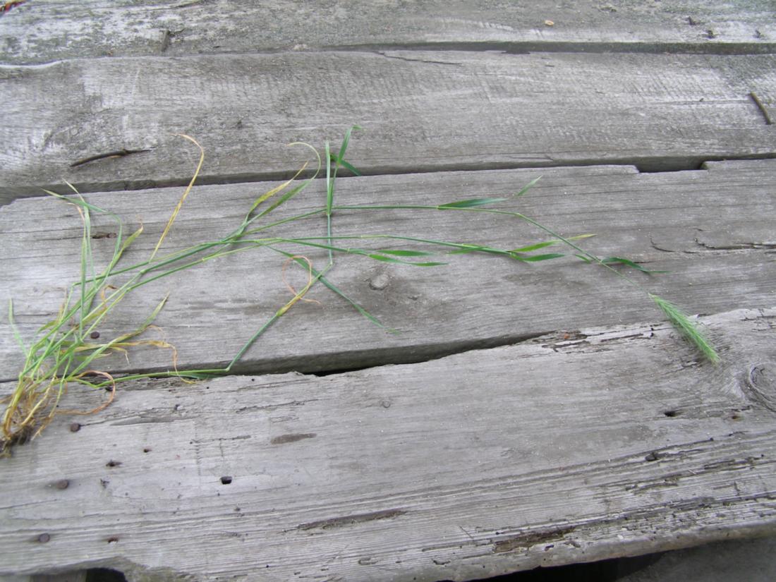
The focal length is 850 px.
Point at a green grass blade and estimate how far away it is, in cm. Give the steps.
Pixel: (338, 292)
Edge pixels: (268, 247), (398, 332)
Size in the image = √((398 − 268)² + (332 − 247)²) = 155 px
Actual size ≈ 10.5 cm
Distance = focal length × actual size / size in the image = 850 × 10.5 / 155 = 57.6 cm
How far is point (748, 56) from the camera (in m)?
0.77
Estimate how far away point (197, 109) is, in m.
0.66
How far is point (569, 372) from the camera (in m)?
0.56
